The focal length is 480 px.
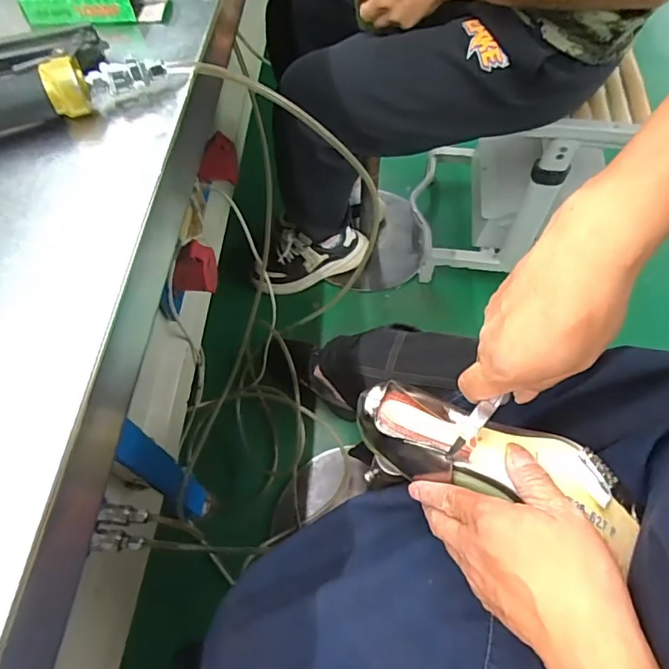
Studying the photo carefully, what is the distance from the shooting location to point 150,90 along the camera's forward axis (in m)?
0.415

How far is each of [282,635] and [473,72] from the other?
0.736m

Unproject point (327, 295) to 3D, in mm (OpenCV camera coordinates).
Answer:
(-17, -93, 1160)

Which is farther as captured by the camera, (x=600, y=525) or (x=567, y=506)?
(x=600, y=525)

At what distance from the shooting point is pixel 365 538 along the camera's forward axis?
453mm

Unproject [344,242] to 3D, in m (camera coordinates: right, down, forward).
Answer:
(0.024, -0.221, 1.161)

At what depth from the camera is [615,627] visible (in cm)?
25.4

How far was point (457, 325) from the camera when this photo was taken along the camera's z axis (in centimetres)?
115.3

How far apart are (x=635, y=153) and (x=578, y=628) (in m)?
0.267

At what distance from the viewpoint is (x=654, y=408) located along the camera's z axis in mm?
392

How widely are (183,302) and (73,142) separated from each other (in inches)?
15.41

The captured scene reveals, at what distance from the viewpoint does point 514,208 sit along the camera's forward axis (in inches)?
40.30

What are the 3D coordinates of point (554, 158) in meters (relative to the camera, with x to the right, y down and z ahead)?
(0.389, -0.312, 0.859)

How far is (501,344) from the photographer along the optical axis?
1.019 ft

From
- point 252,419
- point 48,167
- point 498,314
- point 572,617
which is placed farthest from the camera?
point 252,419

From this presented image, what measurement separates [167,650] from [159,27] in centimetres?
88.5

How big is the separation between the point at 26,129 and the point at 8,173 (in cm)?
4.6

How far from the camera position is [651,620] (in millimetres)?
261

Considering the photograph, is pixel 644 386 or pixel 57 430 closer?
pixel 57 430

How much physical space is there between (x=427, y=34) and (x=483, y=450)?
66.7 centimetres

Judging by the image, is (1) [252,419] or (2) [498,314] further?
(1) [252,419]

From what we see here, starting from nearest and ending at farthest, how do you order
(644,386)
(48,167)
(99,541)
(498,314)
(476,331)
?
(498,314), (48,167), (644,386), (99,541), (476,331)

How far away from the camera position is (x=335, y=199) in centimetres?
90.7
